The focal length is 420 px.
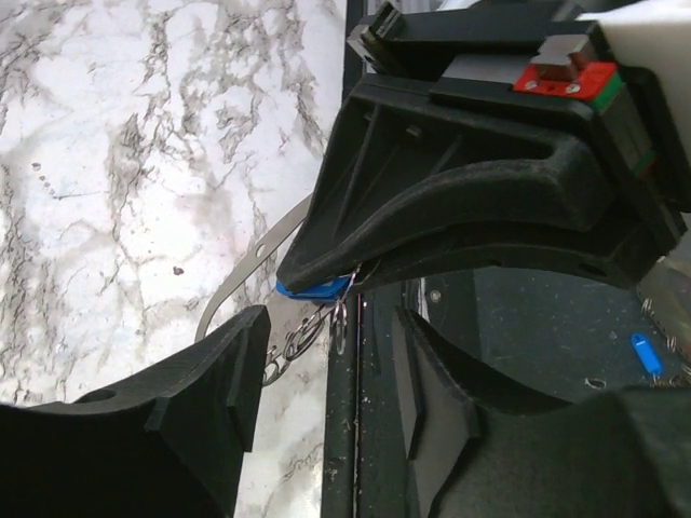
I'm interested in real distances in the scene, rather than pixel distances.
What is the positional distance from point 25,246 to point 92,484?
37.4 cm

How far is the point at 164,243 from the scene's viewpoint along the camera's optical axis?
0.38 metres

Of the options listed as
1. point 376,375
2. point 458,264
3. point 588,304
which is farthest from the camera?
point 588,304

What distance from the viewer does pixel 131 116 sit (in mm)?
413

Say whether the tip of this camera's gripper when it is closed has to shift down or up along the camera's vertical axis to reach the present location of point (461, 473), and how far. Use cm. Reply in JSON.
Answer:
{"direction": "down", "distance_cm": 1.7}

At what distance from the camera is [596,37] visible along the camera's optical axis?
78mm

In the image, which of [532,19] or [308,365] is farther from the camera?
[308,365]

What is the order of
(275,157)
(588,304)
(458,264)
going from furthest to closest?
(588,304) > (275,157) > (458,264)

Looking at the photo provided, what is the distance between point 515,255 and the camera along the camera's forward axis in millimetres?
124

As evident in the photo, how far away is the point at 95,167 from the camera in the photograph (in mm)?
385

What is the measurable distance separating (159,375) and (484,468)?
0.209 ft

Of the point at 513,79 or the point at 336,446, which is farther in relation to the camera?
the point at 336,446

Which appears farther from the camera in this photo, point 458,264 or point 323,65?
point 323,65

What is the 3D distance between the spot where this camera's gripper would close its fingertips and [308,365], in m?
0.24

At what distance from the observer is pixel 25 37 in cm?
41.2

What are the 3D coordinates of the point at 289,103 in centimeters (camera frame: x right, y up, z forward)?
(-6.6, 17.9, 47.0)

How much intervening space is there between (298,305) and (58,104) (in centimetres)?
37.7

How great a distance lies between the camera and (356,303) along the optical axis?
412 millimetres

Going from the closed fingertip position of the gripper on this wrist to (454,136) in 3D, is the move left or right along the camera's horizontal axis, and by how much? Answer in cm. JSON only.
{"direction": "right", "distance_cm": 3.5}

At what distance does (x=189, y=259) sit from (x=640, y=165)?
1.166 feet

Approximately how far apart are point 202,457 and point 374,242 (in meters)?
0.08

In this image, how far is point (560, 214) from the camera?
0.298 ft

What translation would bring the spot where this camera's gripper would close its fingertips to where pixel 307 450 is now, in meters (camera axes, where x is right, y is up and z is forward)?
(-0.028, -0.136, 0.201)

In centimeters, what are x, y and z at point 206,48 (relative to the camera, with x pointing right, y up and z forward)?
(-15.8, 24.0, 46.6)

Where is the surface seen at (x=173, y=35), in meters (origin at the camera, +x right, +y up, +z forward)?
(-0.193, 0.252, 0.460)

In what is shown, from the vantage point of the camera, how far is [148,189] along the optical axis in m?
0.39

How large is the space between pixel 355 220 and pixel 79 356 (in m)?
0.29
